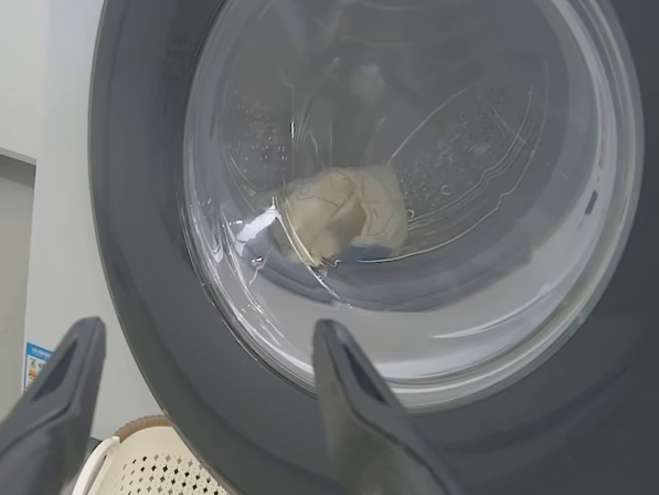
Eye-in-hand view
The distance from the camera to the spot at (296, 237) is 531 millimetres.
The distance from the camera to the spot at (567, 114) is 447 millimetres.
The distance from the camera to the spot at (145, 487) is 560 millimetres.
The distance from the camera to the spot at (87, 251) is 507 millimetres.
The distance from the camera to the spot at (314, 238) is 542 millimetres.
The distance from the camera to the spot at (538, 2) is 415 millimetres.
